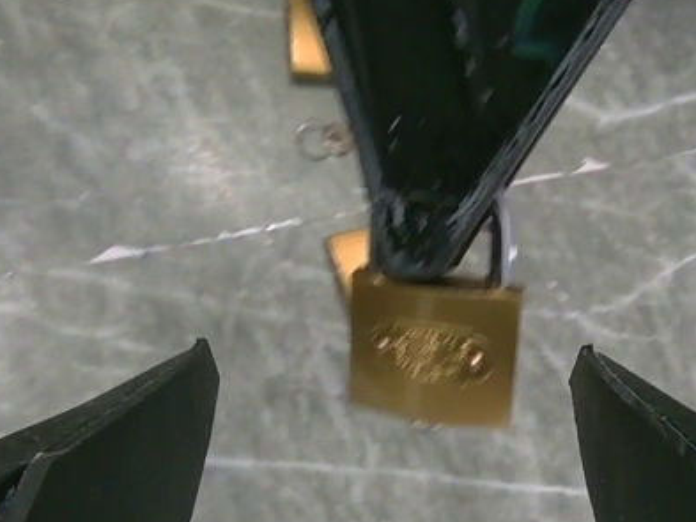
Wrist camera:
far object the spot at (525, 445) vs the spot at (16, 450) ... spot at (525, 445)
far object the spot at (385, 206) vs the spot at (278, 239) ... spot at (278, 239)
far object the spot at (170, 25) vs the spot at (459, 284) ... spot at (170, 25)
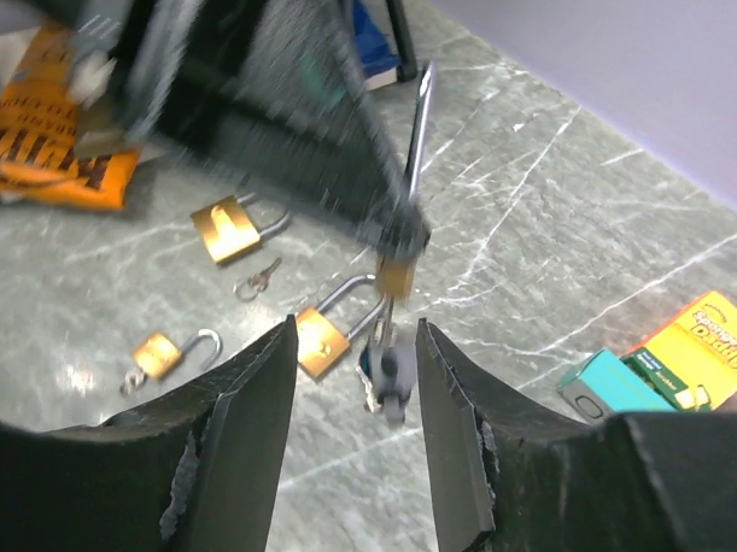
far object the spot at (642, 347) vs the spot at (239, 51) ... spot at (642, 347)
far object the spot at (147, 436) vs the spot at (395, 216) ... spot at (395, 216)
